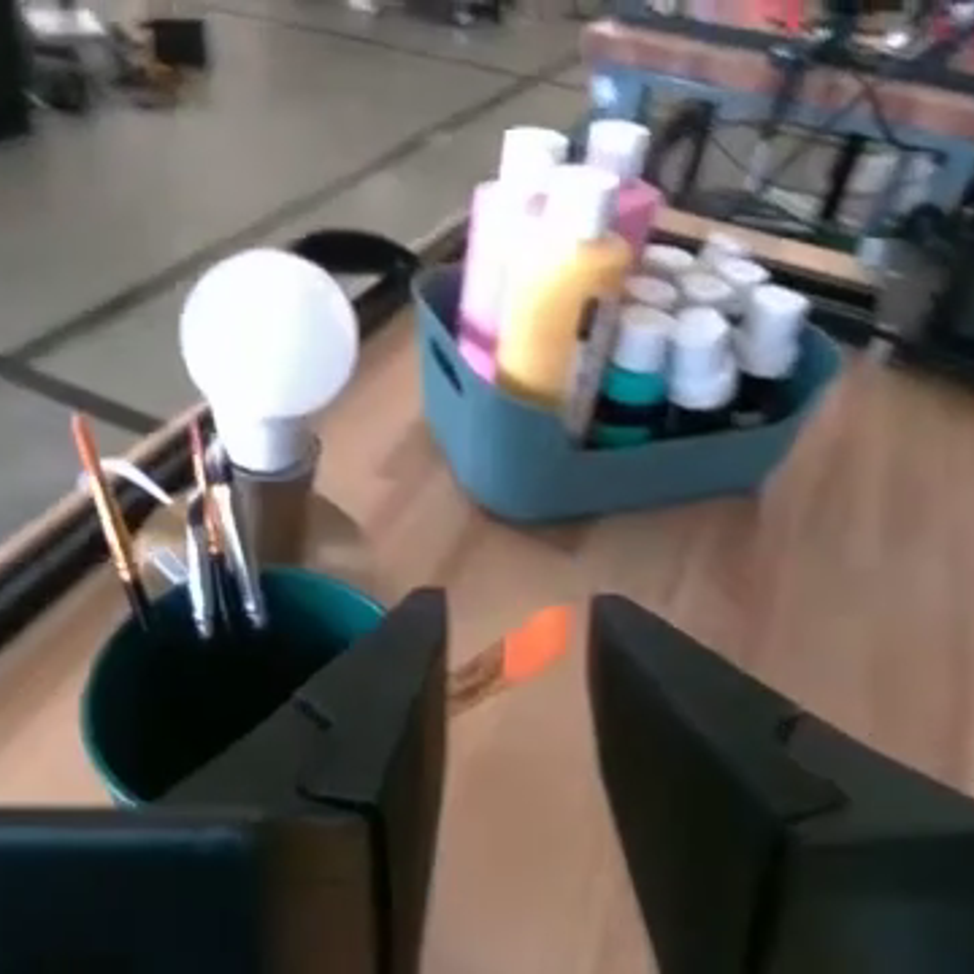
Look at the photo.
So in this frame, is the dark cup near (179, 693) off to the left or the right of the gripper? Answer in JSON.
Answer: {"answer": "left"}
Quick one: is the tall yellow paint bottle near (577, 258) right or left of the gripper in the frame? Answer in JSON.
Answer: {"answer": "right"}
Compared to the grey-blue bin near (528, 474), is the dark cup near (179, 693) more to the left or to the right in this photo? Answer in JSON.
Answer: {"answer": "left"}
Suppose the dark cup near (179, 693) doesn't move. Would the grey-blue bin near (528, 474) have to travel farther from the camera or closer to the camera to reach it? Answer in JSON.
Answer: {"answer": "closer"}
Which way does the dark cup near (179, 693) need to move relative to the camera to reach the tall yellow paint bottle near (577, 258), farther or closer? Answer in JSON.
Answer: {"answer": "farther"}
